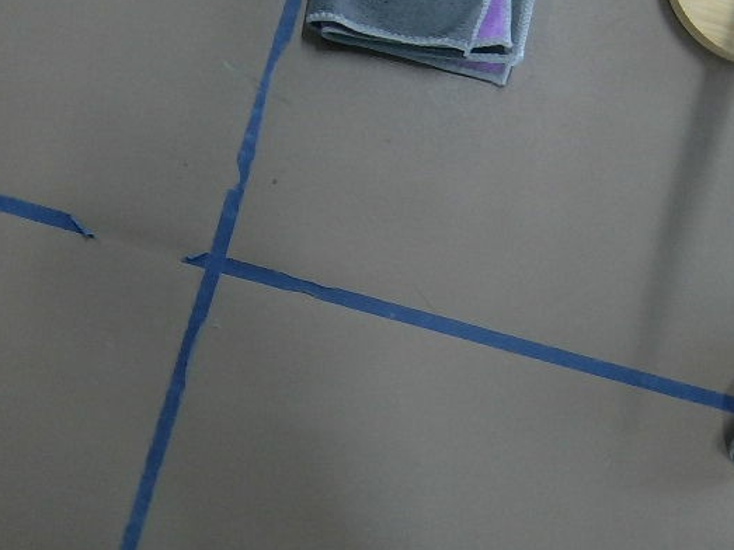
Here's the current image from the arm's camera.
depth of pixel (54,79) - 38.7cm
camera range to pixel (232,372) - 39.3cm
sensor-to-pixel (11,28) distance - 38.5cm
